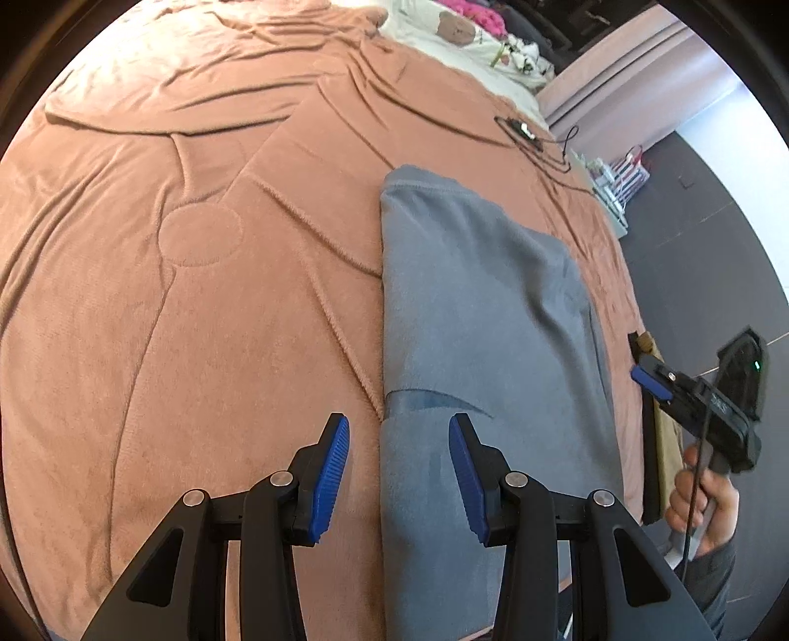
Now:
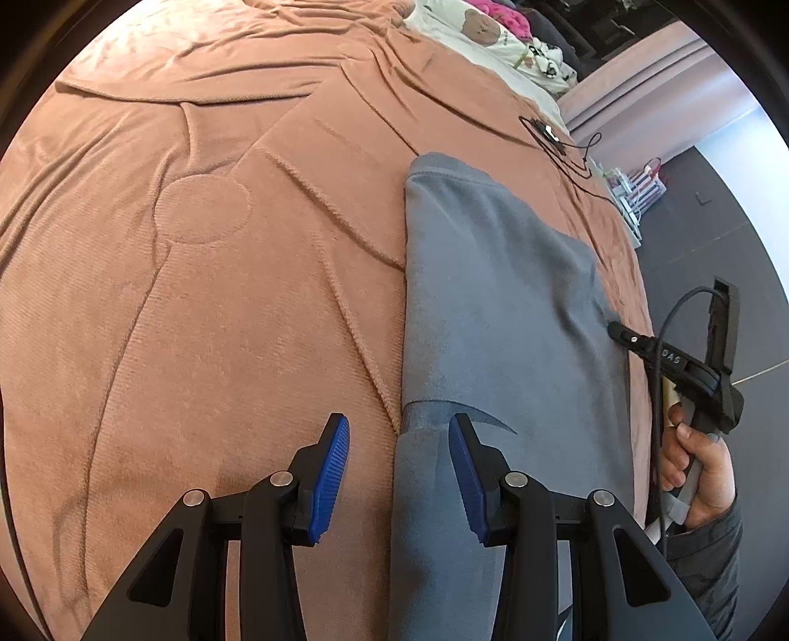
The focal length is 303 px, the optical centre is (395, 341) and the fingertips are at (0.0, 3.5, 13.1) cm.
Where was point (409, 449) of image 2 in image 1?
[392, 436]
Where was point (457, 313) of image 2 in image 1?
[431, 311]
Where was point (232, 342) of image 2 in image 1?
[234, 347]
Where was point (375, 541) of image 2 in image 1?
[368, 539]
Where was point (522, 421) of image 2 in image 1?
[499, 407]
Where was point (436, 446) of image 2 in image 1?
[417, 433]
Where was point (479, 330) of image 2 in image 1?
[453, 325]
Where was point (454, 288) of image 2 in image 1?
[426, 291]
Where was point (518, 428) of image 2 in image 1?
[495, 413]
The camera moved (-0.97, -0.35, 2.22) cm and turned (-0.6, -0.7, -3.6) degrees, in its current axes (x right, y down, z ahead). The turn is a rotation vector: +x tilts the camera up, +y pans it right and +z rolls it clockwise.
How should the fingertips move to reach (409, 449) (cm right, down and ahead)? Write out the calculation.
Same point in image 1: (392, 436)
Lens distortion: too large to triangulate
Depth by eye ~ 12.9 cm
Right of the camera ~ 0.6 cm
Down from the camera ~ 4.9 cm
From the fingertips = (right, down, depth) - fingertips = (0.6, 4.9, 12.9) - (0.0, 3.5, 13.1) = (0.6, 1.4, -0.2) cm
Would closing now pinch that exact spot? maybe
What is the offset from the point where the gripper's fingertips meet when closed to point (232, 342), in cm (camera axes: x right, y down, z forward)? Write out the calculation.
Same point in image 1: (234, 347)
Lens distortion: too large to triangulate
Depth by eye ~ 11.6 cm
Right of the camera ~ -7.0 cm
Down from the camera ~ 0.1 cm
From the fingertips = (right, down, depth) - fingertips = (-7.0, 0.1, 11.6) - (0.0, 3.5, 13.1) = (-7.0, -3.4, -1.5) cm
Would closing now pinch that exact spot? no
